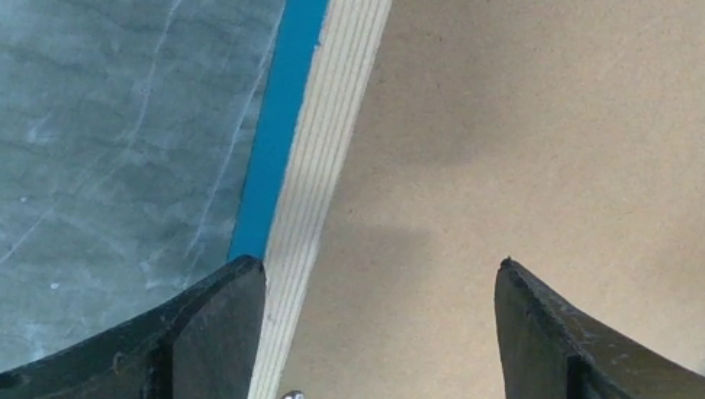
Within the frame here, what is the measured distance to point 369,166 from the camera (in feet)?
0.540

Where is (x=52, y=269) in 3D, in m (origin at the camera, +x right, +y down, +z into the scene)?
(-0.071, 0.017, 0.155)

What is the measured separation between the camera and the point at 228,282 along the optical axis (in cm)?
12.4

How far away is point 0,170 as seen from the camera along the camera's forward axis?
0.137 metres

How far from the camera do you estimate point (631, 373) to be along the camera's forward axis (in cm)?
7.8

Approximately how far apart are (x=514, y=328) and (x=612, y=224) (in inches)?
4.88

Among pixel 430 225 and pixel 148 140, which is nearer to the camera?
pixel 148 140

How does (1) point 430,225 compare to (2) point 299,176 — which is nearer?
(2) point 299,176

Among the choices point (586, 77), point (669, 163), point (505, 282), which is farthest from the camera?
point (669, 163)

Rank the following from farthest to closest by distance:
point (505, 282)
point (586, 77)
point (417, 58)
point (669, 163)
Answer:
1. point (669, 163)
2. point (586, 77)
3. point (417, 58)
4. point (505, 282)

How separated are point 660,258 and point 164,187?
0.204 m

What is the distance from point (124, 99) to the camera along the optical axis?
5.51 inches

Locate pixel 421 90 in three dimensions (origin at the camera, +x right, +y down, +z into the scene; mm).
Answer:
(18, -28, 159)

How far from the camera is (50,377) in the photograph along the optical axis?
8.0cm

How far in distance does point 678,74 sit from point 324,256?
129 millimetres

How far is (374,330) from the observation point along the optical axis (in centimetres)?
20.1

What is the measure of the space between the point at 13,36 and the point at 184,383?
76 millimetres

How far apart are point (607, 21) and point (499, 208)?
6.4 cm

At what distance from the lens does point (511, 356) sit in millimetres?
124

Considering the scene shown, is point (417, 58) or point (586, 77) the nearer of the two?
point (417, 58)

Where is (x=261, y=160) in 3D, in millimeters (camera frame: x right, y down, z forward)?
(-22, -10, 155)

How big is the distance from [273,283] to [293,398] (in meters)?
0.059

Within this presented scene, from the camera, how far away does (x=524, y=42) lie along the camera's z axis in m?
0.163
